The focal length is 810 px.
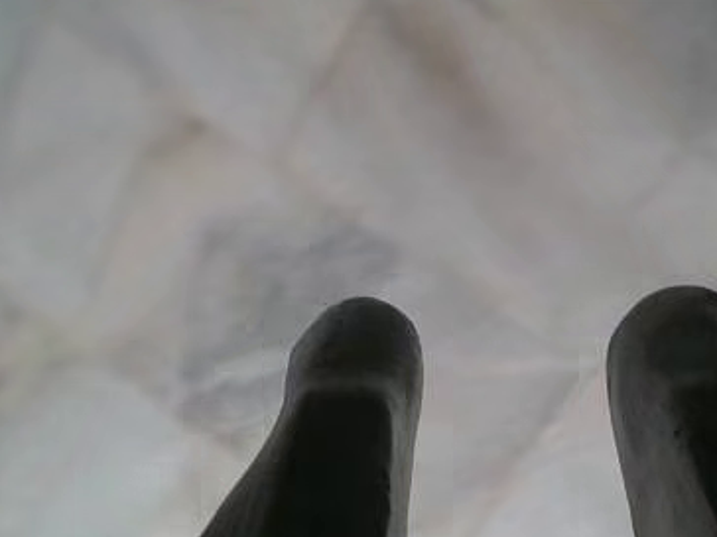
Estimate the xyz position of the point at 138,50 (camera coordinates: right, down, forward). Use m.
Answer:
(-0.182, -0.183, 0.723)

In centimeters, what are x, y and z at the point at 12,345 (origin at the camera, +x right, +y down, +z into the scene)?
(-31.9, 7.3, 80.3)

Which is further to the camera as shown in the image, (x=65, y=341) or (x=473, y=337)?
(x=65, y=341)

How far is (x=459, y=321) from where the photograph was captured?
2.046ft

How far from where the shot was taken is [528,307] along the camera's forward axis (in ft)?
1.981

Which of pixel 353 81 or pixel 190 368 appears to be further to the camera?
pixel 190 368

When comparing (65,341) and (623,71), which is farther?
(65,341)

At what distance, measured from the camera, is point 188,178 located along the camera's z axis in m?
0.702

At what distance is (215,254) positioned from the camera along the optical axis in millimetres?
697

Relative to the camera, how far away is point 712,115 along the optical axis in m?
0.550

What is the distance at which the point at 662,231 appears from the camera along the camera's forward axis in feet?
1.858

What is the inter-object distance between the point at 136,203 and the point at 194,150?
0.073 meters

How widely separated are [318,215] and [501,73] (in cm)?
18.0

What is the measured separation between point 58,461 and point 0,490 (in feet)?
0.263

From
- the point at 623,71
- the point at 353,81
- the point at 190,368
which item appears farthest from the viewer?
the point at 190,368

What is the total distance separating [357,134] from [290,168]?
6.2 centimetres

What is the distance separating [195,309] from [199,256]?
0.045m

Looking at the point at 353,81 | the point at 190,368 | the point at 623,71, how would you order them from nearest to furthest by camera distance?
the point at 623,71
the point at 353,81
the point at 190,368

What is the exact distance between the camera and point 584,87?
58.0 cm

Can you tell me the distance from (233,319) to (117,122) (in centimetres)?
19.9

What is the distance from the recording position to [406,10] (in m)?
0.625

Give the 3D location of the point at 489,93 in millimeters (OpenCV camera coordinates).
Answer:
(98, -130, 605)

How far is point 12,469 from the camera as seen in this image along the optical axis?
815 mm
